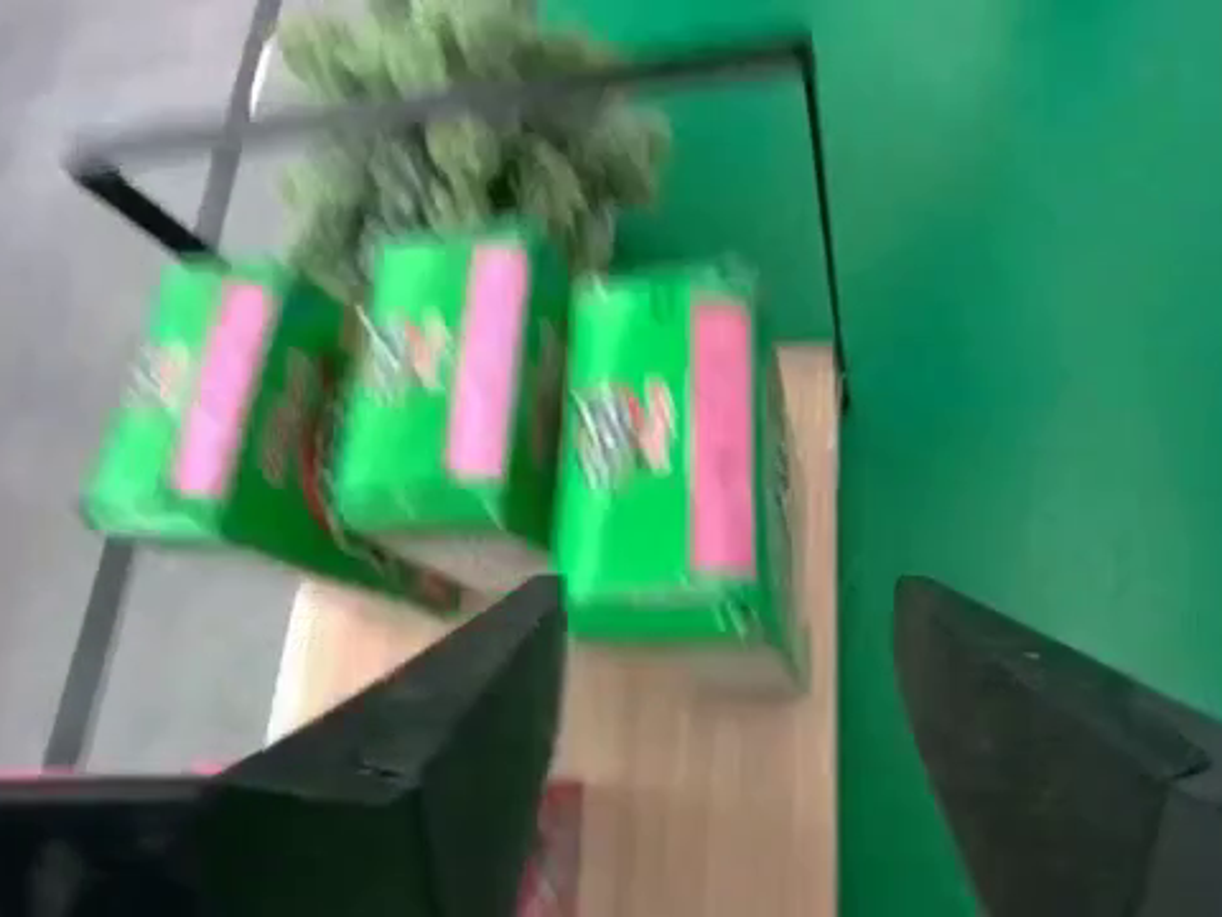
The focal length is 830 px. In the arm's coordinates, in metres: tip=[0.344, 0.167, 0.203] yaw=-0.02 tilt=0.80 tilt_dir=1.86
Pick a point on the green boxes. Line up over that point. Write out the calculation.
Green boxes: at (472, 419)
Spot straight below the gripper: (861, 740)
Gap right in the image ~ -0.060 m
Gap up in the image ~ 0.052 m
Image right, in the arm's axes = (cos(yaw), sin(yaw)) = (cos(-0.02), sin(-0.02)) = (1.000, -0.020)
Image up, in the arm's axes = (-sin(yaw), cos(yaw)) = (0.020, 1.000)
Move = gap right * image right + gap up * image up = -0.060 * (1.000, -0.020) + 0.052 * (0.020, 1.000) = (-0.059, 0.053) m
New position = tip + move = (0.344, 0.167) + (-0.059, 0.053) = (0.285, 0.220) m
Distance to move = sqrt((-0.059)**2 + 0.053**2) = 0.079 m
Lined up to begin with (within 0.02 m)? 0.079 >= 0.02, so no
